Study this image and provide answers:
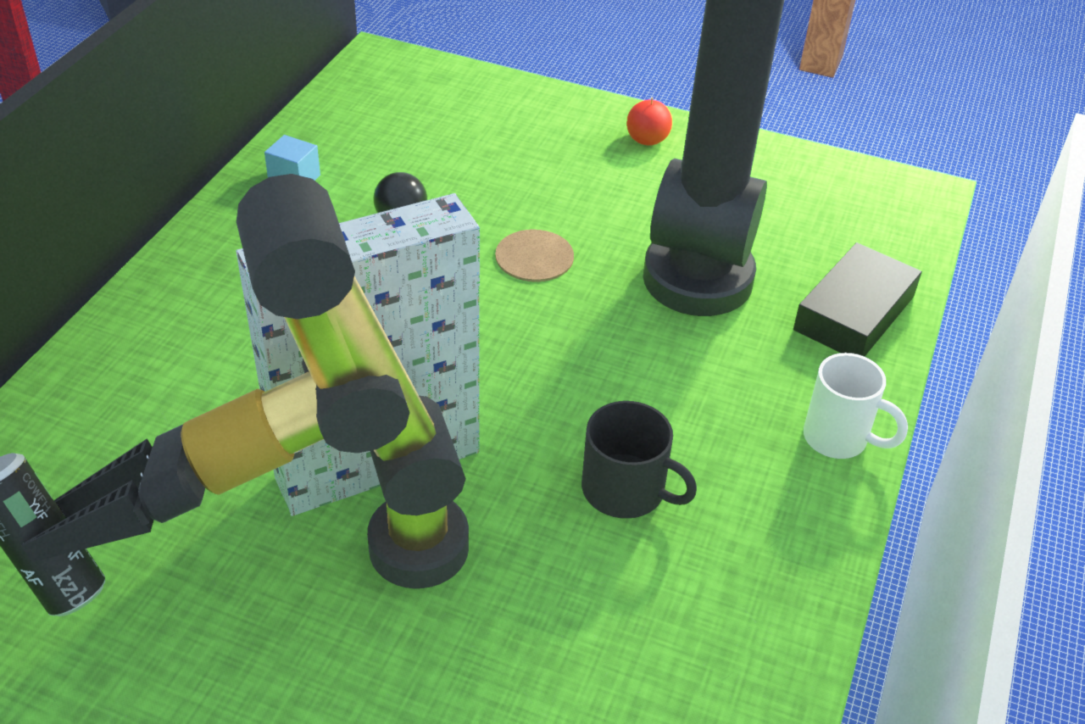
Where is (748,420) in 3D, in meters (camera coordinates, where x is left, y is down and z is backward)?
(-0.221, 0.063, -1.348)

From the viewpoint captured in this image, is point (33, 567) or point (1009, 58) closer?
point (33, 567)

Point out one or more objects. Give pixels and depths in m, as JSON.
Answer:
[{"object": "block", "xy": [292, 158], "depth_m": 1.579}, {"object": "box", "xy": [857, 301], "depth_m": 1.432}]

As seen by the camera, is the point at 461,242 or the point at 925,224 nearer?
the point at 461,242

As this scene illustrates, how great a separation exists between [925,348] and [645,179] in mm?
433

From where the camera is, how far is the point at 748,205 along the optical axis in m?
1.380

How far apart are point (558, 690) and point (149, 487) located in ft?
1.289

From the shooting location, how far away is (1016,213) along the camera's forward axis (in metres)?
2.688

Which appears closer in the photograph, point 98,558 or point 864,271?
point 98,558

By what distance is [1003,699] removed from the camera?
3.198 feet

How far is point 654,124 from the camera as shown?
1.671 metres

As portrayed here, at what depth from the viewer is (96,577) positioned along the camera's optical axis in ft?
3.435

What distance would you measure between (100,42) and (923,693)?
3.699 ft

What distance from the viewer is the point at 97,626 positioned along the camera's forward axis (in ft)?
3.726

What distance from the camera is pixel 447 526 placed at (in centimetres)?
118.7

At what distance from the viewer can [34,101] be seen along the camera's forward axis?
128.5 centimetres

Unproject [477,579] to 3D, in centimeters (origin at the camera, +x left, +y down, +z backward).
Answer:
(6.1, 20.5, -118.7)

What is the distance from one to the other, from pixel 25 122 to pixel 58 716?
596mm
